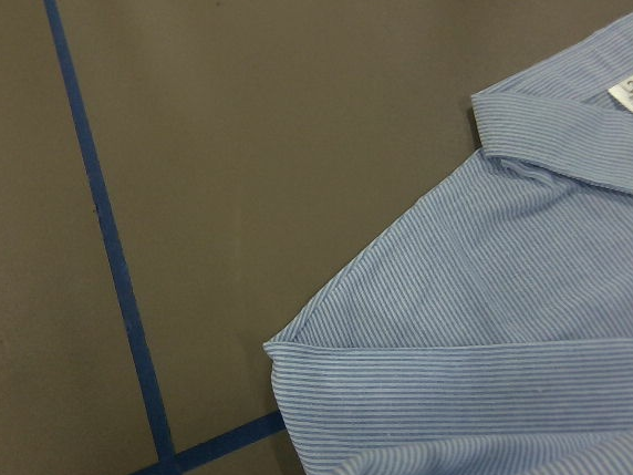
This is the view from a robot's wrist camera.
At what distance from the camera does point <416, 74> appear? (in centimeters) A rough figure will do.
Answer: 33
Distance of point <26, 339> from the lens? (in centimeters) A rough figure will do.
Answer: 30
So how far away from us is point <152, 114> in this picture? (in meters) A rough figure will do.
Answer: 0.35
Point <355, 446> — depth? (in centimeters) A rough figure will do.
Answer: 24
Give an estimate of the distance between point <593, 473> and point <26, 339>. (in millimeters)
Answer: 297
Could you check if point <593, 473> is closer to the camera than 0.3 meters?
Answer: yep
